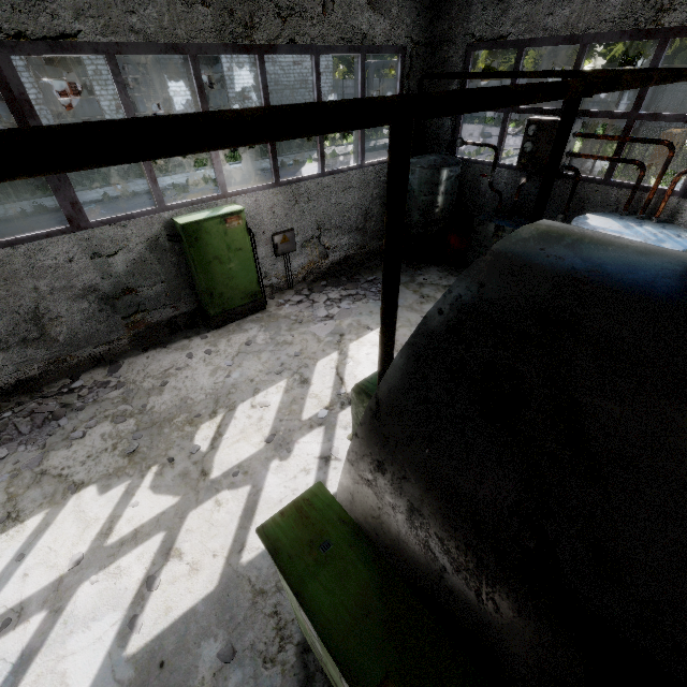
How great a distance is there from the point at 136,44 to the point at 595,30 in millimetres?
8163

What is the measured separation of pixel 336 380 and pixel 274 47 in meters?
6.51

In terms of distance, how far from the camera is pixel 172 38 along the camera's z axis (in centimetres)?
557

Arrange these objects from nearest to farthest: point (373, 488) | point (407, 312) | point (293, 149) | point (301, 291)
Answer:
point (373, 488) < point (407, 312) < point (301, 291) < point (293, 149)

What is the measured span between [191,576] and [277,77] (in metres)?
34.9

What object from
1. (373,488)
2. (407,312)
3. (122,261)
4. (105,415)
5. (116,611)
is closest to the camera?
(373,488)

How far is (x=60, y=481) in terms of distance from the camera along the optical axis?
16.8 ft

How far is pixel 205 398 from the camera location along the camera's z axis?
6336mm

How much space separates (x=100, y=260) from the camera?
6.36 metres

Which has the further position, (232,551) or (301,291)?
(301,291)

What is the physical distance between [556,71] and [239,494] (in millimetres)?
9479

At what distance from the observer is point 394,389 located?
2.16 meters

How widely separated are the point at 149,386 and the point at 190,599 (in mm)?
3948

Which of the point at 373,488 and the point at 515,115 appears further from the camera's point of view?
the point at 515,115

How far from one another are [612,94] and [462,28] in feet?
110

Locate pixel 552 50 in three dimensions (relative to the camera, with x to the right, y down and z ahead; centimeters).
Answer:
(2078, -2911, 3419)

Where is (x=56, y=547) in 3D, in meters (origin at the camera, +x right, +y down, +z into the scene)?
(-3.66, 2.61, 4.38)

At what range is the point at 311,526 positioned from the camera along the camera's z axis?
2.12 meters

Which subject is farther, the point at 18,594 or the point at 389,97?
the point at 18,594

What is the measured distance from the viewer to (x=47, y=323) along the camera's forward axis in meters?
6.29

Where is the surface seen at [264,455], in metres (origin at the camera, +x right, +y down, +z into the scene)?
(-1.23, 1.75, 5.36)

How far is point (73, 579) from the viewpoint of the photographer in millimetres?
4105

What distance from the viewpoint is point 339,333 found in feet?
25.6
